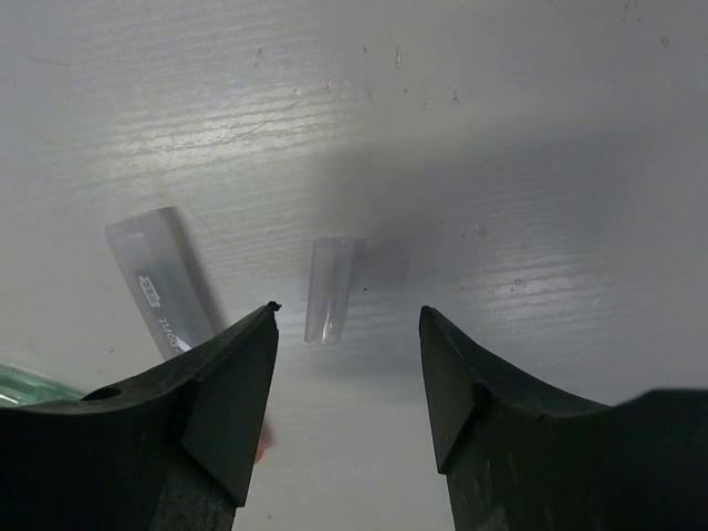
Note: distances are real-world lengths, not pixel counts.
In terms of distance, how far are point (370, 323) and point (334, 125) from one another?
7.6 cm

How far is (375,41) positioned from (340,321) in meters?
0.101

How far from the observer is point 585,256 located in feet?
0.511

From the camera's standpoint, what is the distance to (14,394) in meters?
0.193

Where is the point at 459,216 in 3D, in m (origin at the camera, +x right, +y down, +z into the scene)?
(0.034, -0.016, 0.155)

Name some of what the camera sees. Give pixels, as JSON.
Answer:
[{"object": "small clear cap", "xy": [331, 289]}]

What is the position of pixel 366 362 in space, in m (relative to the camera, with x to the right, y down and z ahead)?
(0.001, 0.041, 0.179)

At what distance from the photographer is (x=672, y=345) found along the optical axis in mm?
165

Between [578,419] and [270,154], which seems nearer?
[578,419]

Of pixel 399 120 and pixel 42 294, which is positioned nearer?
pixel 399 120

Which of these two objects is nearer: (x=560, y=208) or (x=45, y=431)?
(x=45, y=431)

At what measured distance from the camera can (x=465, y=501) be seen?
0.085 m

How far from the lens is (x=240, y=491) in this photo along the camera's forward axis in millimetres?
109

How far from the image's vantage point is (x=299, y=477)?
20.4 cm

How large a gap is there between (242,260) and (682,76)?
0.161 meters

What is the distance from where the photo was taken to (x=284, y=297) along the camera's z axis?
172mm

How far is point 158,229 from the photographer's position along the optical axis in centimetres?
16.1

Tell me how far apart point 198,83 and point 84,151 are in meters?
0.052
